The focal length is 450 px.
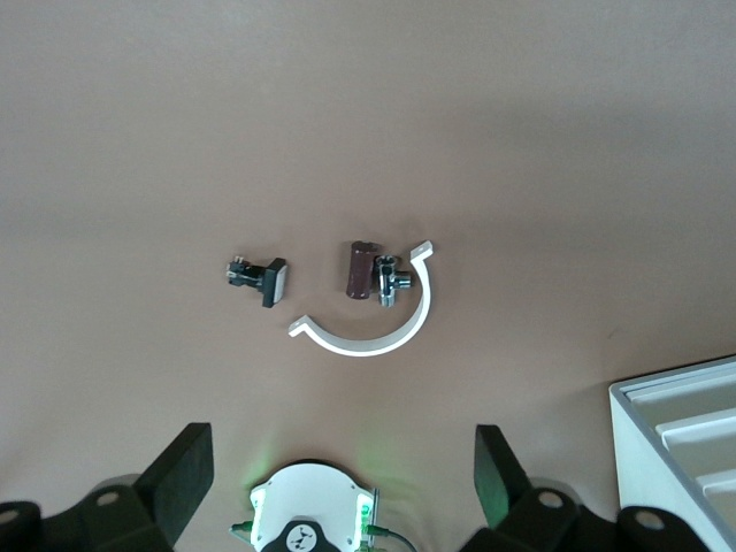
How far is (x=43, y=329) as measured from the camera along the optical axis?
0.559m

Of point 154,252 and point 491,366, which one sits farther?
point 491,366

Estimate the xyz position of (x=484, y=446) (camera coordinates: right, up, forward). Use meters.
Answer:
(0.035, -0.052, 0.139)

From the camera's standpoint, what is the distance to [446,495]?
0.696 metres

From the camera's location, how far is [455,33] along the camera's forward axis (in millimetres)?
409

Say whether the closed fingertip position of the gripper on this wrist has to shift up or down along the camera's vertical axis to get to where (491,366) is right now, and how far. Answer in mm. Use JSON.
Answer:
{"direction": "down", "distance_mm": 49}

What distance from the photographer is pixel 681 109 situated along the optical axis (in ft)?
1.438

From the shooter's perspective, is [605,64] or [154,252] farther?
[154,252]

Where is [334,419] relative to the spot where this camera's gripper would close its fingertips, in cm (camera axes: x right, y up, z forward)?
(-4.2, -13.2, 46.1)

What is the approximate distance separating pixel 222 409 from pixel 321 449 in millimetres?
154

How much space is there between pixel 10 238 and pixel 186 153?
0.239m

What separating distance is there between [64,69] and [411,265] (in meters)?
0.398

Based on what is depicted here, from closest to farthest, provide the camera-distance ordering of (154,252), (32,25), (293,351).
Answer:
(32,25)
(154,252)
(293,351)

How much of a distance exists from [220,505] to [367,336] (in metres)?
0.404

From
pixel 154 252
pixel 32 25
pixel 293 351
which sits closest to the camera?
pixel 32 25

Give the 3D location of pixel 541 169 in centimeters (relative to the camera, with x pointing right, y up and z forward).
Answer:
(17.8, 11.7, 46.6)

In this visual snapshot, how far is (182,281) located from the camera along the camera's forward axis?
52.8 centimetres

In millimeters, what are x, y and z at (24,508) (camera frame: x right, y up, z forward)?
(-78, -51, 100)

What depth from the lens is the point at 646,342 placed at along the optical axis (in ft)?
1.853

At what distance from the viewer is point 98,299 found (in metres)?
0.539

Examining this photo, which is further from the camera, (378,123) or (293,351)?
(293,351)

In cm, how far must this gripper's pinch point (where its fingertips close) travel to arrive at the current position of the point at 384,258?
35.3

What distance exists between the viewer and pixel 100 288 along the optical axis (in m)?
0.533

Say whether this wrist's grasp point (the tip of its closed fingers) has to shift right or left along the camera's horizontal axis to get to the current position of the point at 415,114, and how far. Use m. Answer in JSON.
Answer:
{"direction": "right", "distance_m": 0.054}

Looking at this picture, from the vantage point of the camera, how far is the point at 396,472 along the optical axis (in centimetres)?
67.4

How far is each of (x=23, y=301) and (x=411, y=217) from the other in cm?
48.2

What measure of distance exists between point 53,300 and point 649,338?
744mm
